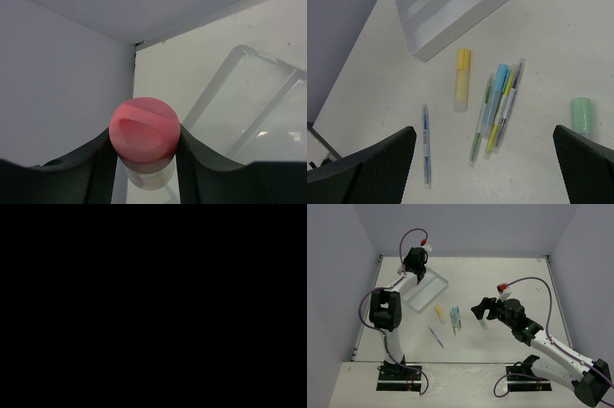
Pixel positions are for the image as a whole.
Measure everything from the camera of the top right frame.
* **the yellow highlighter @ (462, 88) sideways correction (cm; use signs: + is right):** -4.1
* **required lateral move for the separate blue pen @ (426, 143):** left
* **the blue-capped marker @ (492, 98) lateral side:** right
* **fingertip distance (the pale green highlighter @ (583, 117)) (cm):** 19.1
